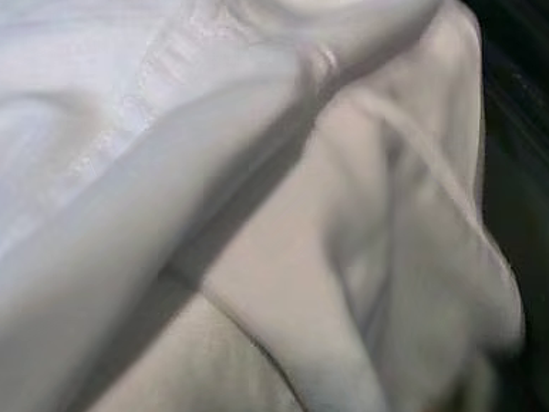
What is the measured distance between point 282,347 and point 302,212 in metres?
0.023

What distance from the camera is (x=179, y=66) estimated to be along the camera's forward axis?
0.350 ft

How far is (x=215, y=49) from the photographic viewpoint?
0.358 ft

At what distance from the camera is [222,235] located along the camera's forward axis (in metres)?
0.094

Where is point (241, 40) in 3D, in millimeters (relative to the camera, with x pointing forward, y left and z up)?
(112, 6, 33)

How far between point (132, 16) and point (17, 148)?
0.036m

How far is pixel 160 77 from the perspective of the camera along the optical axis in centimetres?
10.5

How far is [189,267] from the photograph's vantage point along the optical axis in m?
0.091

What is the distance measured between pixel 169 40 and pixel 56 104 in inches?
0.93

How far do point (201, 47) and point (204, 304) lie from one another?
4.8cm

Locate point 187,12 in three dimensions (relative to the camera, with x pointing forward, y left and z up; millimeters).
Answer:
(114, 17, 39)

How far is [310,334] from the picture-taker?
0.302 feet

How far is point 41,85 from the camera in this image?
0.359ft

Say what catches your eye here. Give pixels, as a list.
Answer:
- white fabric (169,125)

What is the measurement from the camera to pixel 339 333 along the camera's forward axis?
3.70 inches
